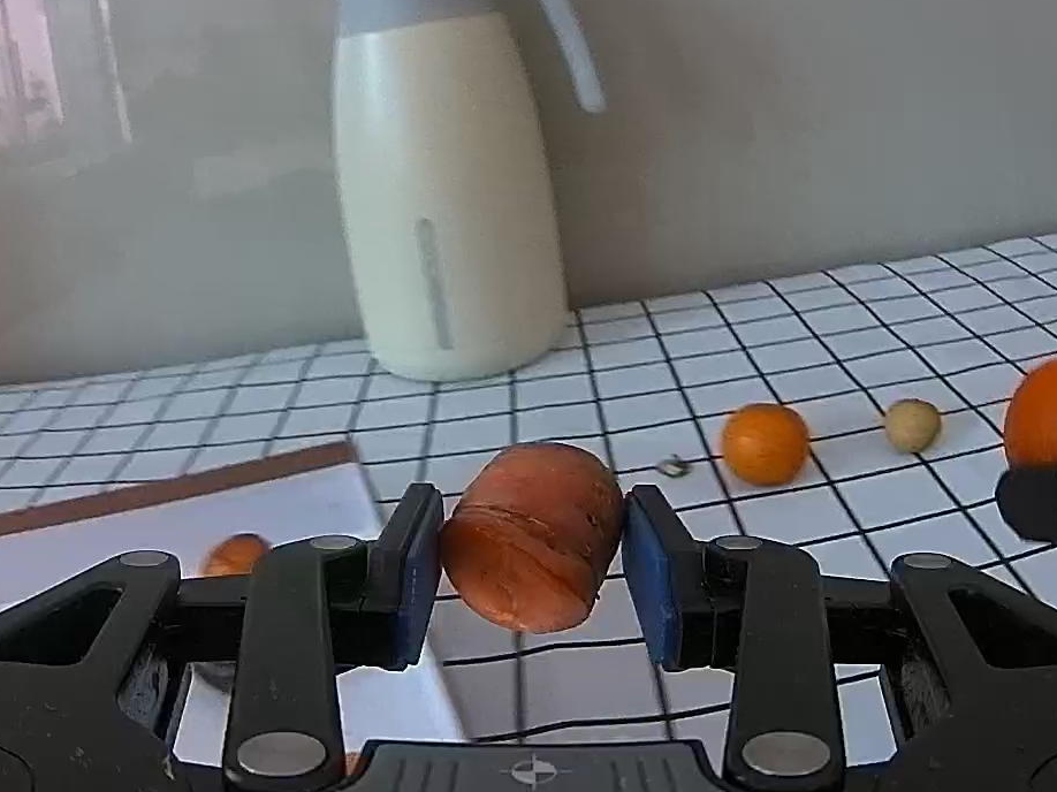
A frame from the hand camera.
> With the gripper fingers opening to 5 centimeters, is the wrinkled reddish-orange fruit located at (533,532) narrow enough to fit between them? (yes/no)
Yes.
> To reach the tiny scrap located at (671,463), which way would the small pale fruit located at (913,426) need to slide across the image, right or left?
Left.
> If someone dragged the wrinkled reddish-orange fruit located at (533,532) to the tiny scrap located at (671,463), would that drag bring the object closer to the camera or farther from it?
Farther.
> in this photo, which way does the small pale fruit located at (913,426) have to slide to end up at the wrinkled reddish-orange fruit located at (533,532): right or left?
Left.
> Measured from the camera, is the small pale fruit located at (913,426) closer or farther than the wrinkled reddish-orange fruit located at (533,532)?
Farther.
